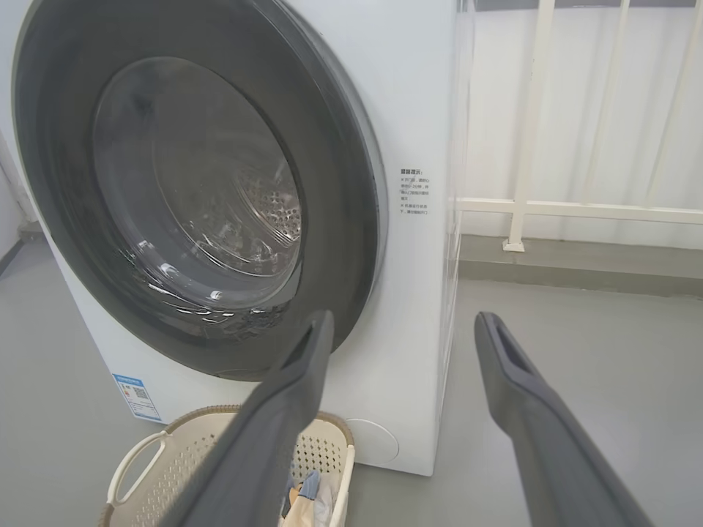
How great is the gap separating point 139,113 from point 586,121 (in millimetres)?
1128

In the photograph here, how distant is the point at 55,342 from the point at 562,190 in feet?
5.06

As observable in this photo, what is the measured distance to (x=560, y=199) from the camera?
1.11m

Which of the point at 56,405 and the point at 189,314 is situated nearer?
the point at 189,314

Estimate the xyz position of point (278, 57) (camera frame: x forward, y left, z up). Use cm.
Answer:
(31.0, 6.1, 17.4)

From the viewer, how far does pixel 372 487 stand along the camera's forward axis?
1.859ft

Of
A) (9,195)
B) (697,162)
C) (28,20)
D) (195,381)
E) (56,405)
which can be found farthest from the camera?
(9,195)

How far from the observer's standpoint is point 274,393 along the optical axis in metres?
0.08

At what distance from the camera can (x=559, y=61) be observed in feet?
3.18

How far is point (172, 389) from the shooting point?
63.8 cm

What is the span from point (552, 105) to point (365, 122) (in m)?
0.96

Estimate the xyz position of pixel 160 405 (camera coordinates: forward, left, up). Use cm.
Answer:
(67.3, 33.8, -25.3)

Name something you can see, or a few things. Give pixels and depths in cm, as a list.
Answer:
- white railing [656,217]: 98.6 cm

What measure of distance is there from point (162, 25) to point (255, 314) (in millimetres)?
322

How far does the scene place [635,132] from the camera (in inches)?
38.02

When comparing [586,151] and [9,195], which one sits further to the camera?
[9,195]

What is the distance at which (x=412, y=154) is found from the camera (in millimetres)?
348

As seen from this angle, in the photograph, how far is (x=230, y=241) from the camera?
0.51 m
